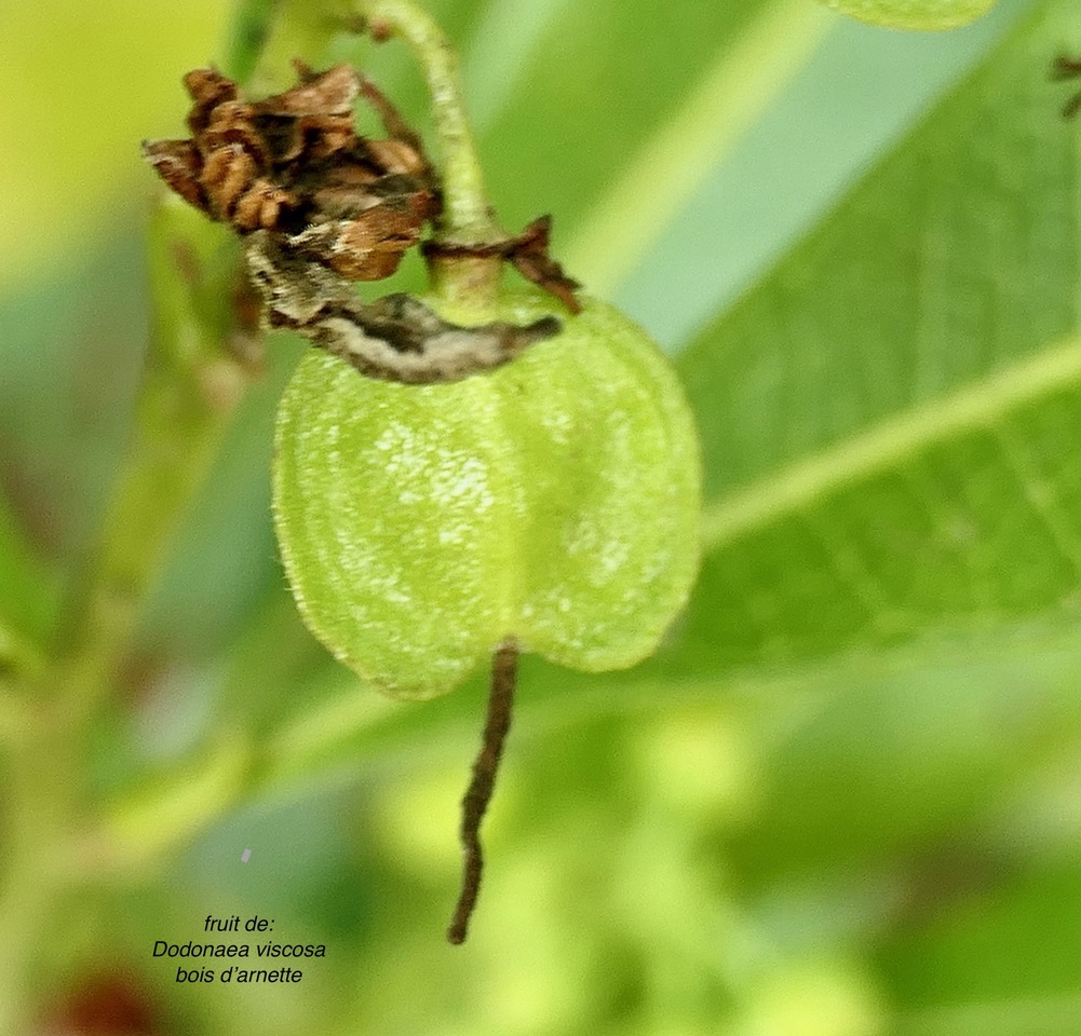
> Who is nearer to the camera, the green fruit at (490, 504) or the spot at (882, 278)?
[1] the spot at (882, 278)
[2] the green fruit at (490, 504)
2
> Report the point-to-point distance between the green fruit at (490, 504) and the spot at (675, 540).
0.7 cm
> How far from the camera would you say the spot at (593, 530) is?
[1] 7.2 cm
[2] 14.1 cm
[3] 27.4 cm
1
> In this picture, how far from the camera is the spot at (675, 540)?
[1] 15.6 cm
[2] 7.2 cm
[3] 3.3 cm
2
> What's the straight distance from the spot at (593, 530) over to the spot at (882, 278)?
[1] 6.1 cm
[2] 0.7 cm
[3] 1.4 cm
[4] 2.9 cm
4
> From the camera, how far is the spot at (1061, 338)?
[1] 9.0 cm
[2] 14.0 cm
1
